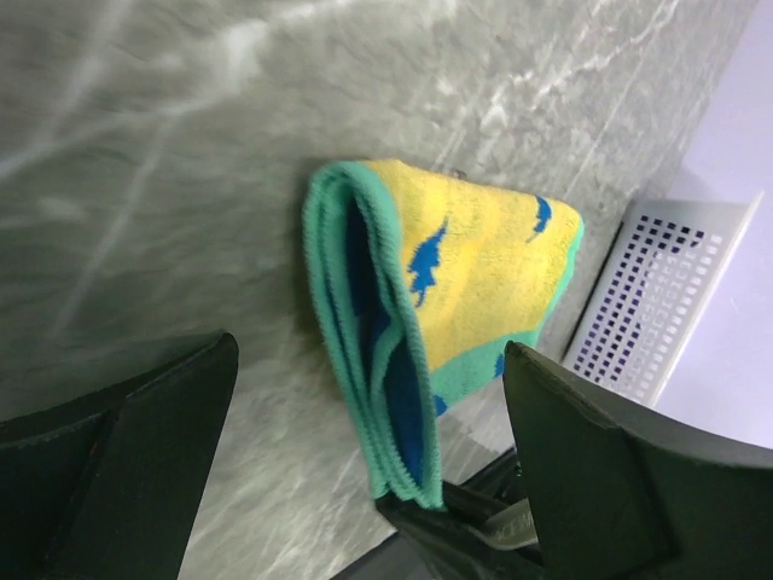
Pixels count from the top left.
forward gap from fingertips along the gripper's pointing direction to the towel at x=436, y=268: 5.3 cm
